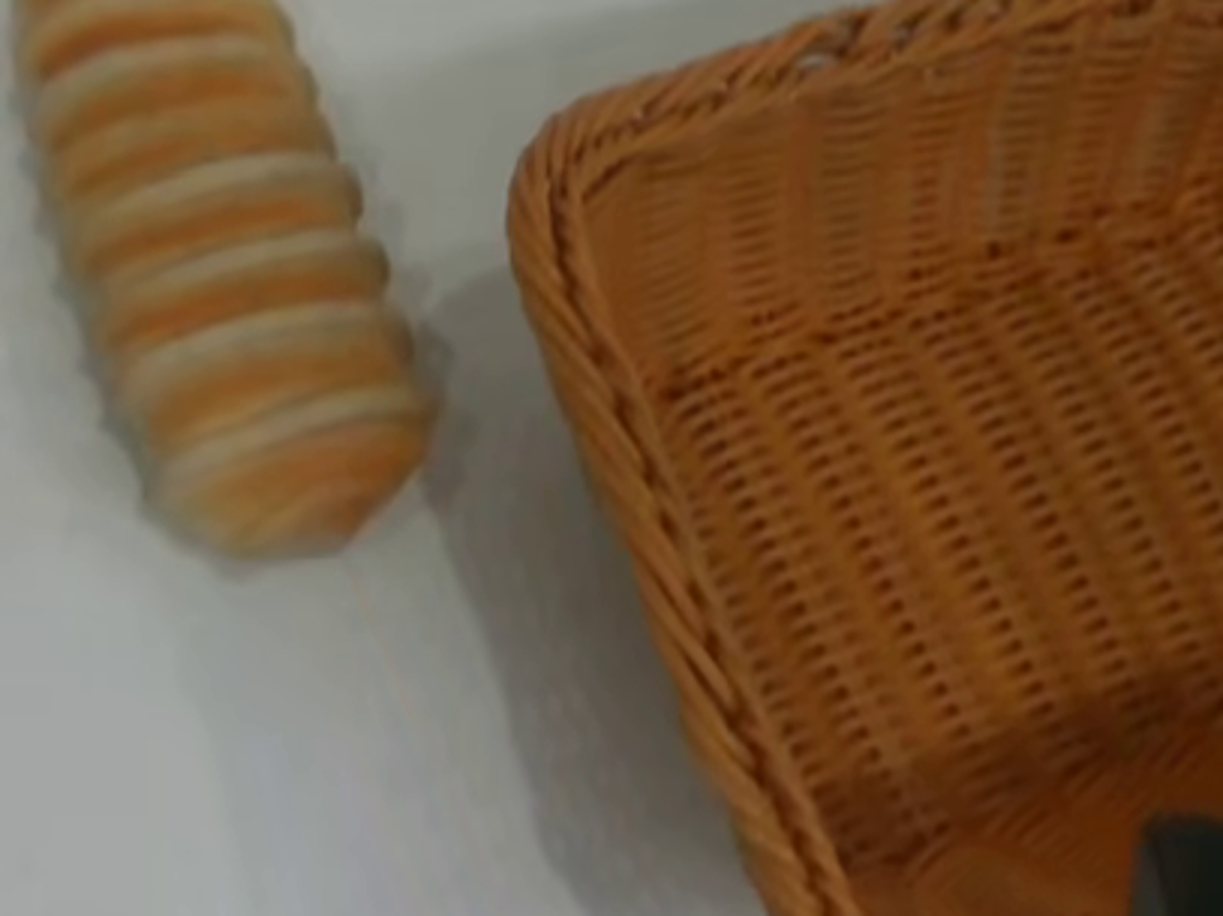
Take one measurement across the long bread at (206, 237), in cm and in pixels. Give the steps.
True span ≈ 6.5 cm
Endpoints: (69, 283), (360, 186)
Span in pixels = √((360 − 69)² + (283 − 186)²) = 307 px
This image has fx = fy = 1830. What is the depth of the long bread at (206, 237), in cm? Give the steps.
Distance from the camera = focal length × true span ÷ span in pixels = 1830 × 6.5 ÷ 307 = 38.7 cm
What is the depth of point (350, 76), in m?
0.450
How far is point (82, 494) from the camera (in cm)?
39.6
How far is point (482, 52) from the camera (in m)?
0.464
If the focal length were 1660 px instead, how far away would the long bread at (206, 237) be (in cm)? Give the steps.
Distance from the camera = focal length × true span ÷ span in pixels = 1660 × 6.5 ÷ 307 = 35.1 cm
